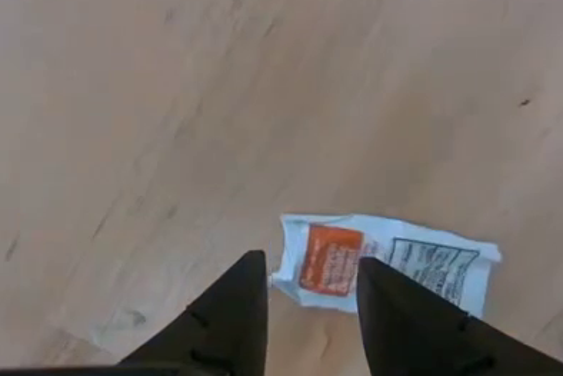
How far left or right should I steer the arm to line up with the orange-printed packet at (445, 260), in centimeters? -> It's 3.8 centimeters to the right.
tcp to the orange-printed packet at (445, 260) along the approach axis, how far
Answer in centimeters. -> I'd say 2.1 centimeters.
